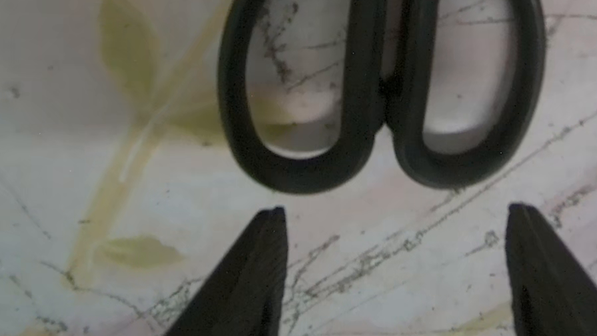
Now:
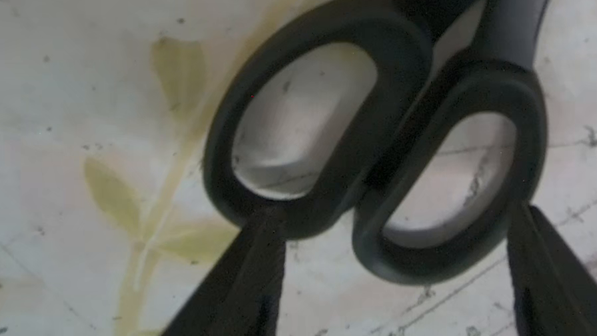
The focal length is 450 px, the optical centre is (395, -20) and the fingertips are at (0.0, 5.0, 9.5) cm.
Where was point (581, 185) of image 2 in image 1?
out of view
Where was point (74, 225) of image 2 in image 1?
[64, 85]
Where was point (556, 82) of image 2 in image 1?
out of view
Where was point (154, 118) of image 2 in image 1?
out of view
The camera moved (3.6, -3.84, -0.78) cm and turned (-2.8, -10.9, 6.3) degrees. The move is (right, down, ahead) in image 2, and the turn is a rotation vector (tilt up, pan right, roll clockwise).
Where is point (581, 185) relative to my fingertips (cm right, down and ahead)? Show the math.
Match in image 1: out of view, so can't triangulate
Depth ≈ 10.7 cm
Right of the camera ≈ 4.4 cm
Down from the camera ≈ 4.6 cm
Offset = (right, down, depth) − fingertips = (4.4, 4.6, 10.7) − (0.0, 5.0, 9.5) = (4.4, -0.4, 1.2) cm
Between the fingers? maybe
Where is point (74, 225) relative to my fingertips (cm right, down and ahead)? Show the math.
Match in image 1: (64, 85)
Lens distortion: small
Without the rotation = (64, 85) rotated by (2.8, 10.9, -6.3) degrees = (194, 79)
Disparity in y = 79 − 225 = -146 px
Pixels from centre = 79 − (-20) = 99 px
Depth = (focal length × move down − pixels from centre × move ahead) ÷ disparity = (450 × (-3.84) − 99 × (-0.78)) ÷ (-146) = (-1728 − (-77.22)) ÷ (-146) = -1650.78 ÷ (-146) = 11.3 cm
Right of the camera ≈ -8.1 cm
Down from the camera ≈ 5.8 cm
Offset = (right, down, depth) − fingertips = (-8.1, 5.8, 11.3) − (0.0, 5.0, 9.5) = (-8.1, 0.8, 1.8) cm
Between the fingers? no
